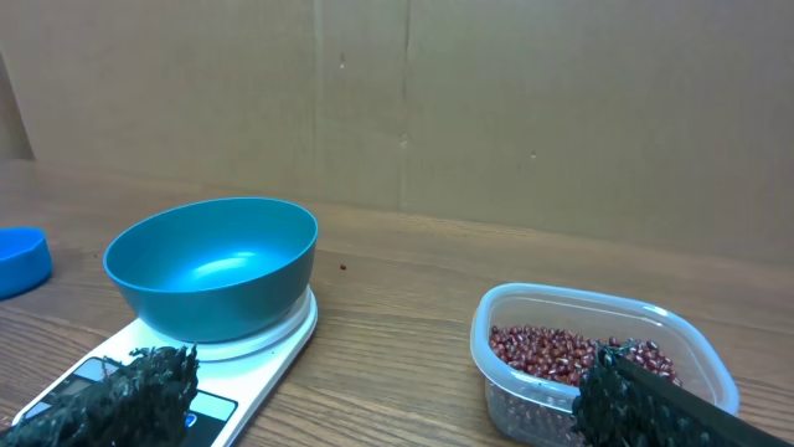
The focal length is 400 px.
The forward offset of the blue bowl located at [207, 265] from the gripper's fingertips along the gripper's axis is 10.7 in.
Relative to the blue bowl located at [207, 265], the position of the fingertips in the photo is lower.
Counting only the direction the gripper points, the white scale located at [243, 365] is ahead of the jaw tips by 6.5 in.
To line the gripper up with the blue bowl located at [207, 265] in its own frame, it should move 7.3 in to the left and 5.2 in down.
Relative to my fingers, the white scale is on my left.
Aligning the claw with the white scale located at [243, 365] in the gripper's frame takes 4.6 in to the left and 6.3 in down.
